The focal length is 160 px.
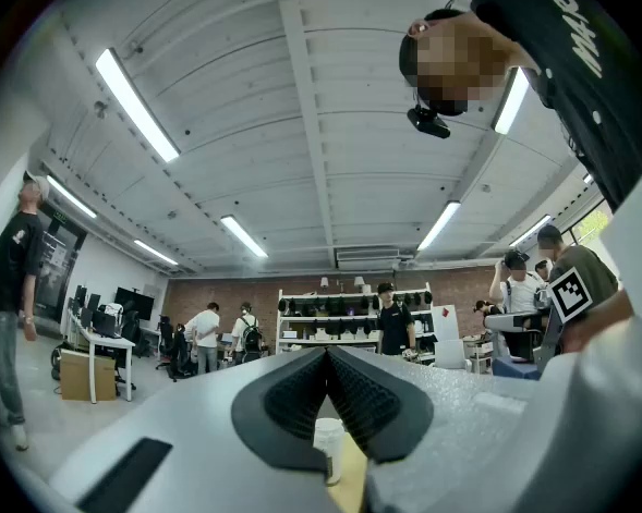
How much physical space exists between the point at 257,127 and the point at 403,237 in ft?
10.147

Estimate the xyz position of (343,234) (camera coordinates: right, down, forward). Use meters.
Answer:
(0.439, -0.423, 3.143)

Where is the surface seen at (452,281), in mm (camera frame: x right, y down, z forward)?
(3325, 615, 3451)

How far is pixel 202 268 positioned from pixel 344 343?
458.9 cm

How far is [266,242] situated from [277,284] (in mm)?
1203

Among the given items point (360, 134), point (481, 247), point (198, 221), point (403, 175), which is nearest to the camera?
point (360, 134)

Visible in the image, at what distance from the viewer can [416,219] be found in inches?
103.58

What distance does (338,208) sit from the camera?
8.197 feet

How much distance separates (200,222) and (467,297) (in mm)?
6030

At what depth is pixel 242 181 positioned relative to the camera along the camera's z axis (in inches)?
77.78

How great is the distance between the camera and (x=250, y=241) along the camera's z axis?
255.6 cm

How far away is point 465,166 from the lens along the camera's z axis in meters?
1.562

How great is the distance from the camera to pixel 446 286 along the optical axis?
3428mm

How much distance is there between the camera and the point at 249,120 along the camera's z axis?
4.211 feet

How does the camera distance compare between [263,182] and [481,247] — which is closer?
[263,182]

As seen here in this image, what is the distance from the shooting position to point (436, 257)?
12.433 feet

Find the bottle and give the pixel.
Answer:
(329,446)
